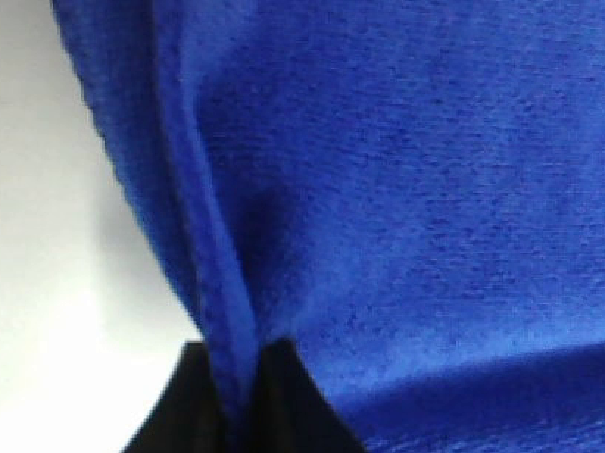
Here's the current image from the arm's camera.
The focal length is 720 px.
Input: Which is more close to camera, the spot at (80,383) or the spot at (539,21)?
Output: spot at (539,21)
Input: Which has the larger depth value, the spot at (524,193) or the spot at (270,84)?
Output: spot at (524,193)
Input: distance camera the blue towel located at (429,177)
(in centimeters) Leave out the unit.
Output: 13.5
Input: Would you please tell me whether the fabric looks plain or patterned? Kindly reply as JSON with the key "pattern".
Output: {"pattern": "plain"}
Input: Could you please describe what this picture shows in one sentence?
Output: A close-up of a bright blue cloth with a raised fold or edge, lying on a pale surface, with dark gripper tips at the bottom of the view.
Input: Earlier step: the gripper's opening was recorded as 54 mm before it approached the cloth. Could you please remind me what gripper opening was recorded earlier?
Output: 54 mm
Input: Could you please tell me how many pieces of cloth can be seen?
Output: There is one piece of cloth in view.
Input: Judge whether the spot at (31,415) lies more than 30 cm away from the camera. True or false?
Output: false
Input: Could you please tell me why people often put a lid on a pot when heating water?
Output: A lid keeps heat in, so the water boils sooner.
